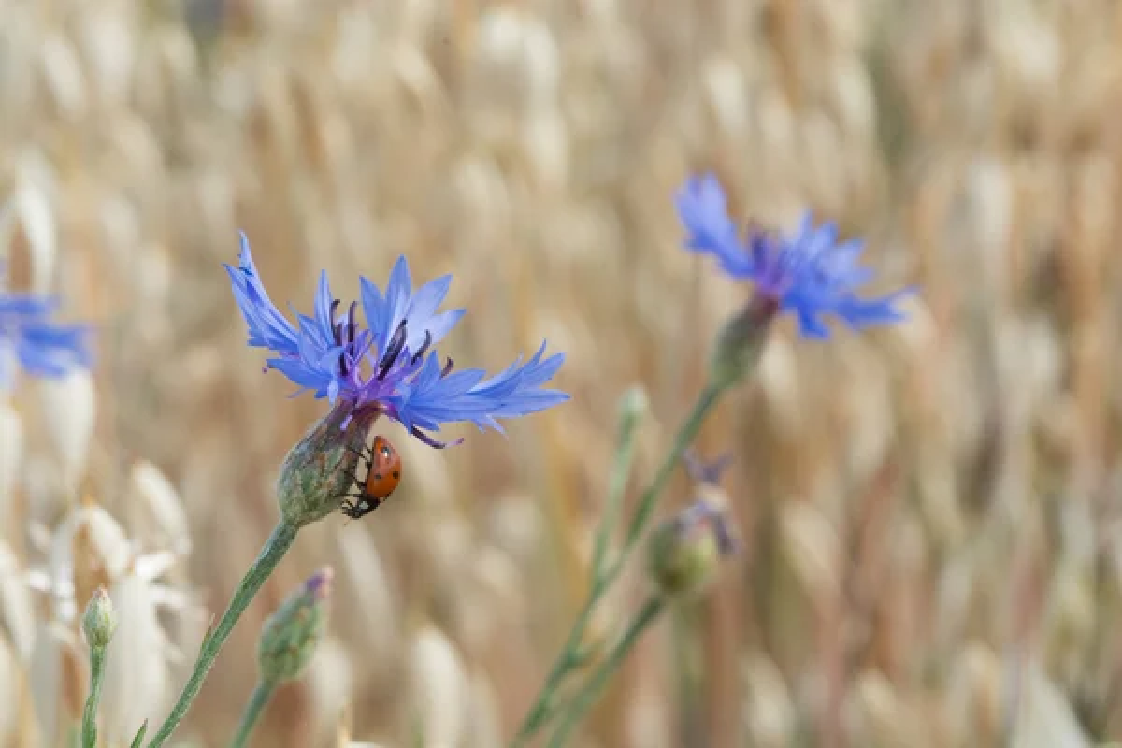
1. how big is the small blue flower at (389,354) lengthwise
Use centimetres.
Best guess, 3.2 centimetres.
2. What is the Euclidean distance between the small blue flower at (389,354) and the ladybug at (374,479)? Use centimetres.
Looks like 1.3 centimetres.
